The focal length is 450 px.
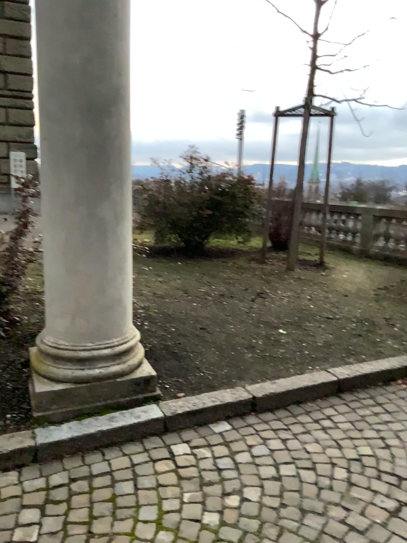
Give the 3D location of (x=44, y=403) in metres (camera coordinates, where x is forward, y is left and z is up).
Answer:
(2.54, 0.89, -0.78)

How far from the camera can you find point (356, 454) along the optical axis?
8.03 ft

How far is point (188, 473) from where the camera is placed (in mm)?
2256

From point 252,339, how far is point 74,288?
171 cm

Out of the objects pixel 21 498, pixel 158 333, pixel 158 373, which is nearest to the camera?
pixel 21 498

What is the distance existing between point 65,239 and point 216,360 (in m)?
1.47

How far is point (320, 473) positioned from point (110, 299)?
150cm

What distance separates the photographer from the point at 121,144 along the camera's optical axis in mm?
2594

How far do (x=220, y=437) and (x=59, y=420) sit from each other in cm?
92

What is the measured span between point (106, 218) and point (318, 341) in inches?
84.5

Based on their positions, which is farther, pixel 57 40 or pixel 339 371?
pixel 339 371

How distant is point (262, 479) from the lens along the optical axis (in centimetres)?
222

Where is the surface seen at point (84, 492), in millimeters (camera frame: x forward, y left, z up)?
(2109, 555, -1066)

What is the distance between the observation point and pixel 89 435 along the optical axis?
2461 millimetres

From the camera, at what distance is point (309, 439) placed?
2580 millimetres

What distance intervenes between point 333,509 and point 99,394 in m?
1.39

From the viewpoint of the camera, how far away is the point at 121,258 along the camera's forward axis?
8.98 ft

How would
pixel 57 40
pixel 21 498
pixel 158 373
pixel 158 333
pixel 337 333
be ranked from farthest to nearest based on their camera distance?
pixel 337 333 > pixel 158 333 > pixel 158 373 > pixel 57 40 > pixel 21 498

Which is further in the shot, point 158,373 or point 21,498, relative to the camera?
point 158,373

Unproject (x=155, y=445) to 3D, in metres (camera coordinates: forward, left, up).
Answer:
(2.47, 0.26, -0.99)

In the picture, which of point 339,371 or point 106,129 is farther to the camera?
point 339,371

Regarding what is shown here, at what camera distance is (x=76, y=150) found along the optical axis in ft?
8.00

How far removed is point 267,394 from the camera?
115 inches
